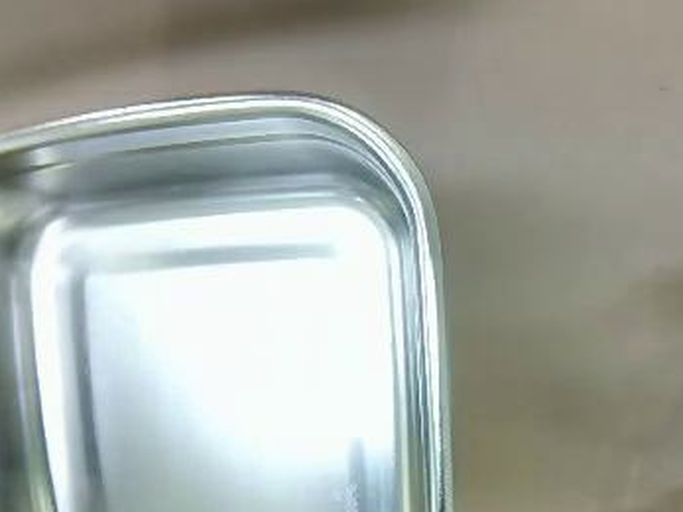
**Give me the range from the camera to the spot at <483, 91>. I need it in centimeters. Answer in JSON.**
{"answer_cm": 33.0}

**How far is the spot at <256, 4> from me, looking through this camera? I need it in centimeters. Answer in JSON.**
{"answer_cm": 35.5}

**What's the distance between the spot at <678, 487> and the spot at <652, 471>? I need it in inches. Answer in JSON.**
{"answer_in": 0.6}

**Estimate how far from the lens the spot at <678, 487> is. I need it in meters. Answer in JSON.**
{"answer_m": 0.299}

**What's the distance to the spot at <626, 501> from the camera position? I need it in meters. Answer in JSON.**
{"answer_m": 0.304}

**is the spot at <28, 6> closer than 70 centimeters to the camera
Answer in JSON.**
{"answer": true}

